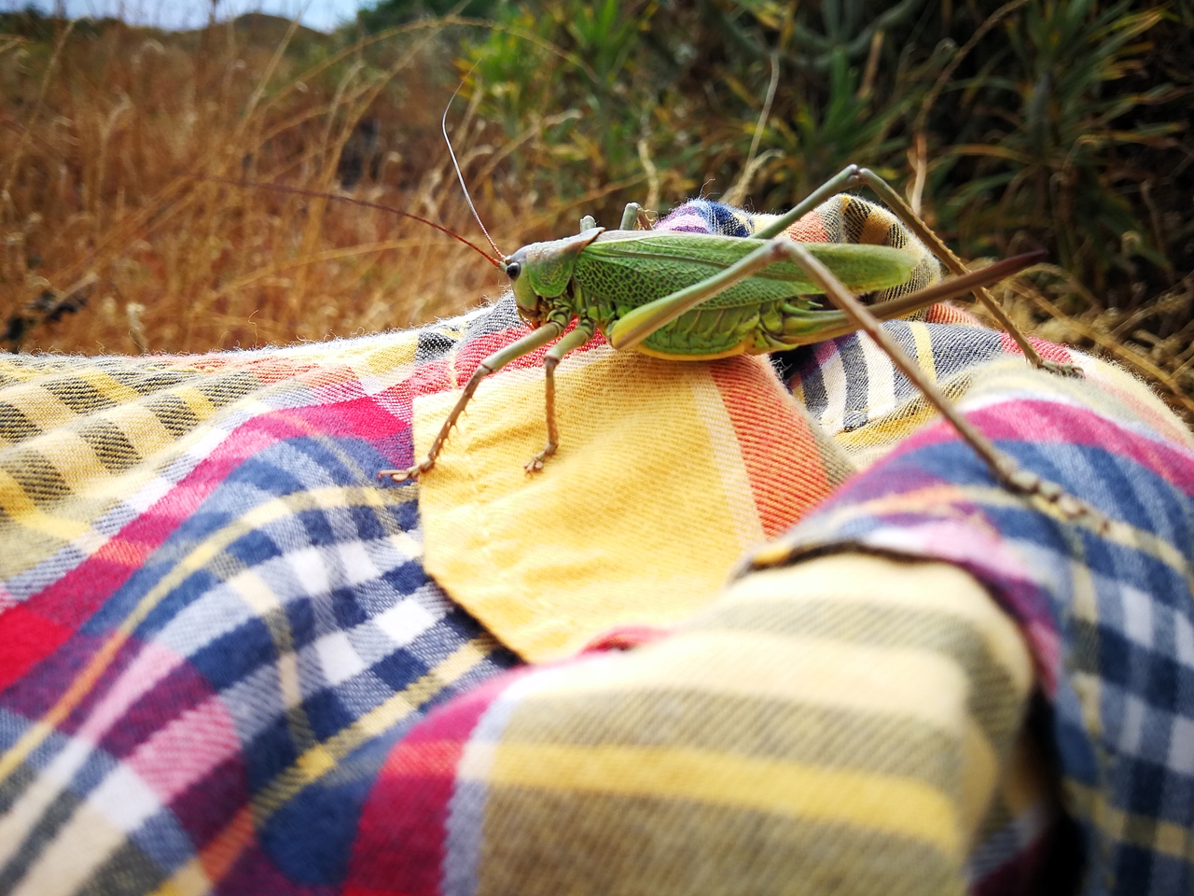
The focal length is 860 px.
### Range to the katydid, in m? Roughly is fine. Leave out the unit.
0.09

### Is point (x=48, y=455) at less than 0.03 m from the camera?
No.

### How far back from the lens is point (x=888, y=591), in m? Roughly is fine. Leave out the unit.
0.05

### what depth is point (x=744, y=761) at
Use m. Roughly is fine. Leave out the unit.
0.05

